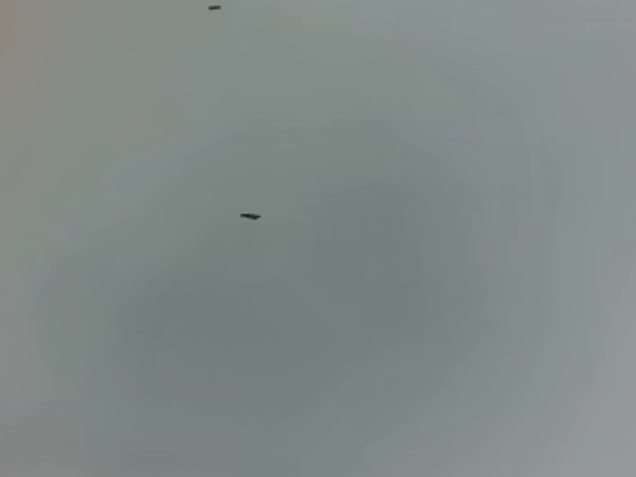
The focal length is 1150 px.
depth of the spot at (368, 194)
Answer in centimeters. 48.2 cm.
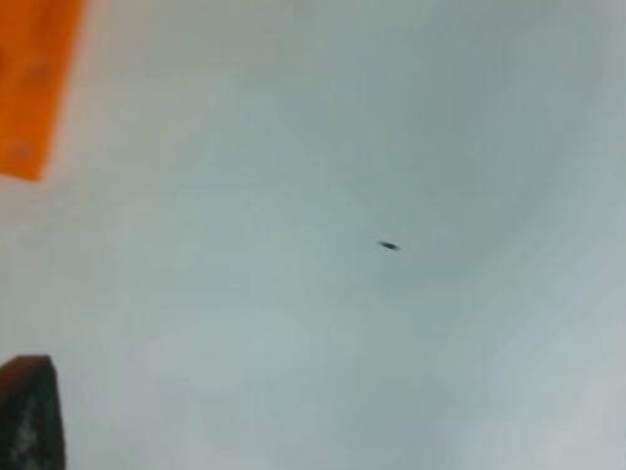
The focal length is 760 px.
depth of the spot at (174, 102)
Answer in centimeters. 33.9 cm.
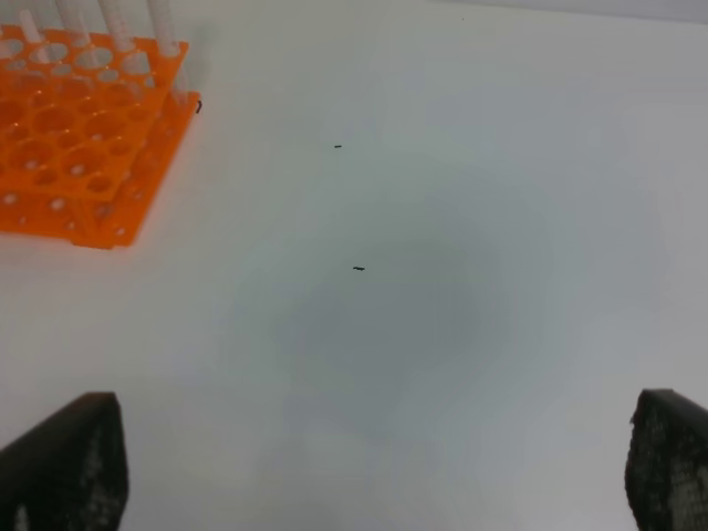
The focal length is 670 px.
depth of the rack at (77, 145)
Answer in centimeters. 46.4 cm.
